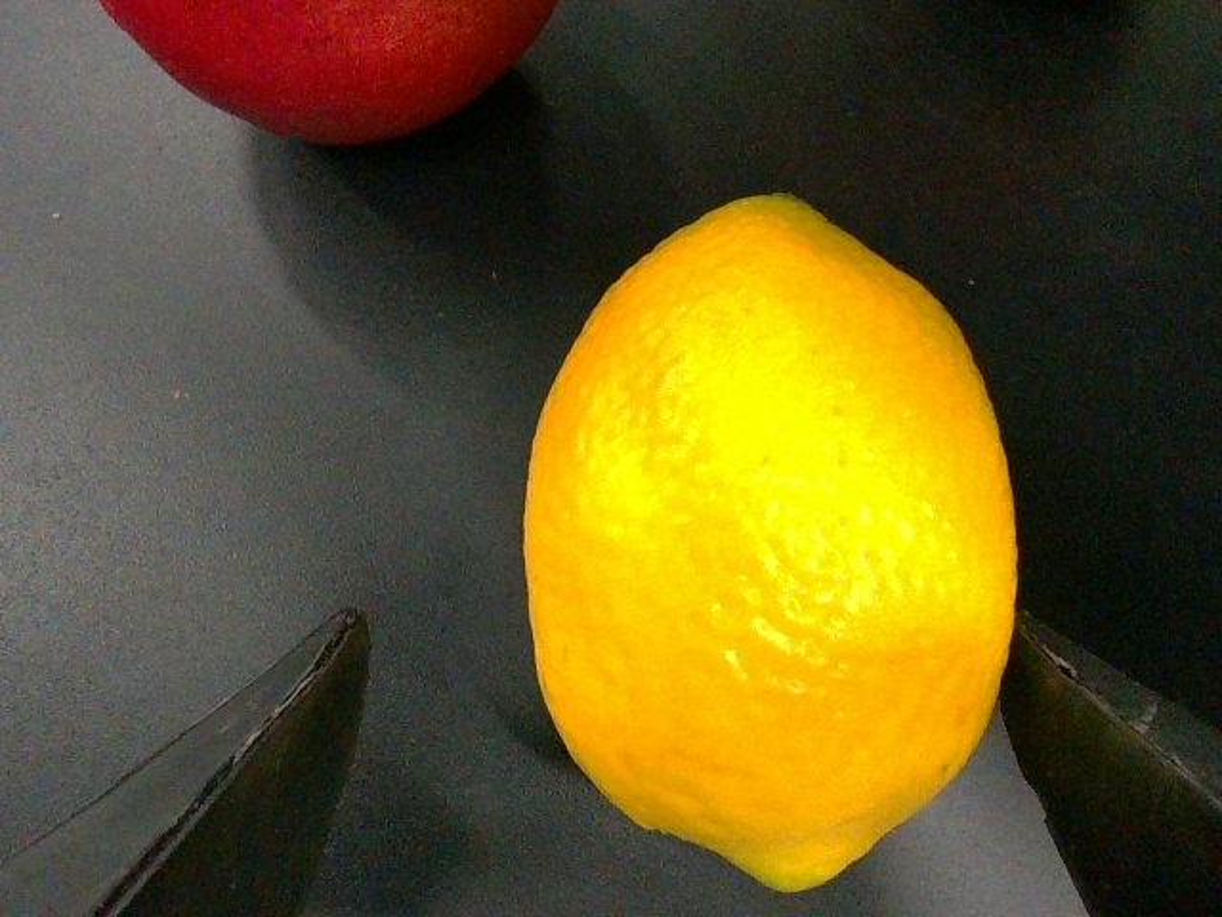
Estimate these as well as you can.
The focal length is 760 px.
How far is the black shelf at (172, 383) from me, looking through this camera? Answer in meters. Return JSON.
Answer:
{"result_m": 0.149}
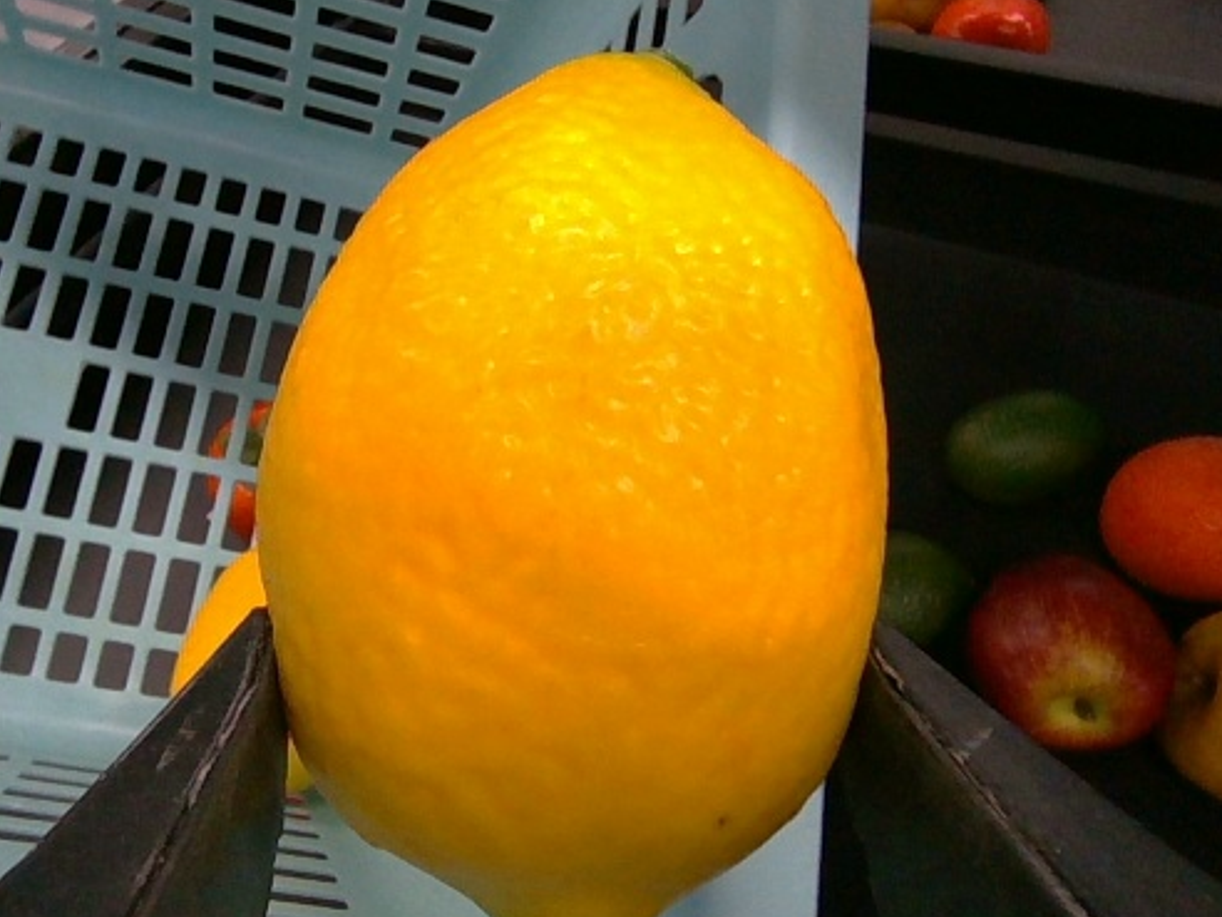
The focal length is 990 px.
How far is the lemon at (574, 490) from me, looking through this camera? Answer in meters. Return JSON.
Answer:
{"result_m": 0.071}
